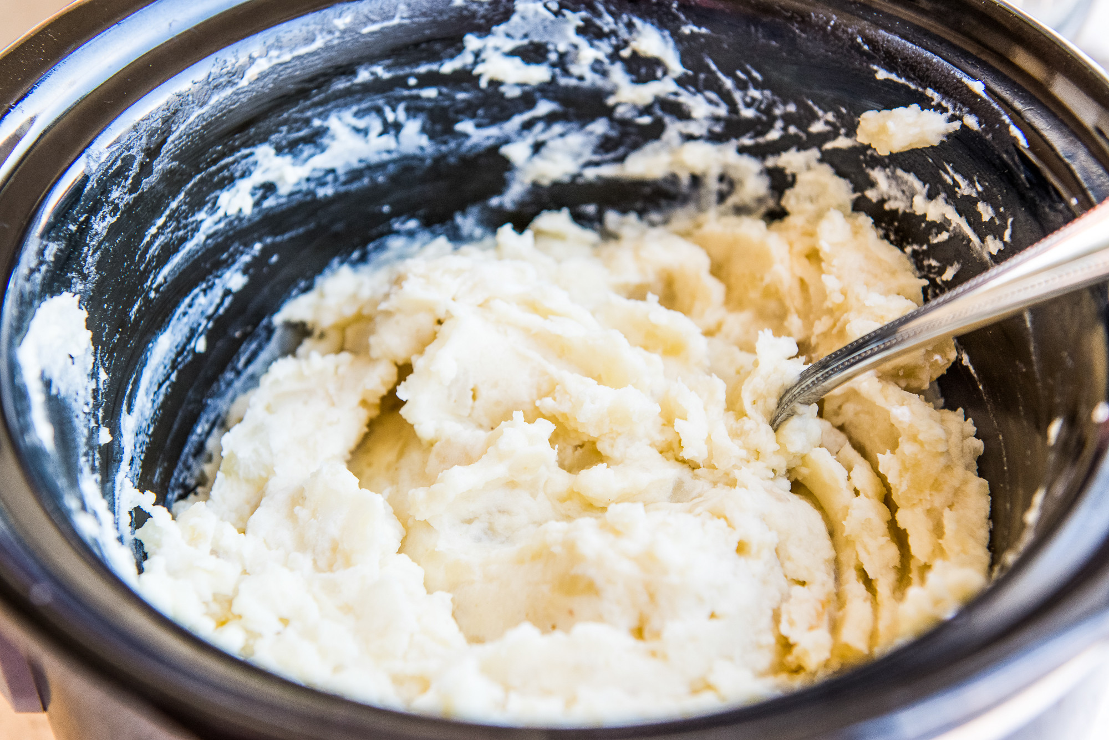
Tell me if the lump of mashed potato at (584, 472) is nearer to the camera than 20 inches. Yes.
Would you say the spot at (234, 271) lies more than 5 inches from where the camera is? Yes.
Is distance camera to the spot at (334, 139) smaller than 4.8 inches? No.
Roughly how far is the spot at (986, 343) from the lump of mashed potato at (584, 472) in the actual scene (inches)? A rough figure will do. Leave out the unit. 4
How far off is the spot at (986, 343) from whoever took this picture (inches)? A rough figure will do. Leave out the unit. 10
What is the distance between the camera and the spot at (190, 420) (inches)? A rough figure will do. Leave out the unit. 11
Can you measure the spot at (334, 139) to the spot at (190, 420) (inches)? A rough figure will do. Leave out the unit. 4
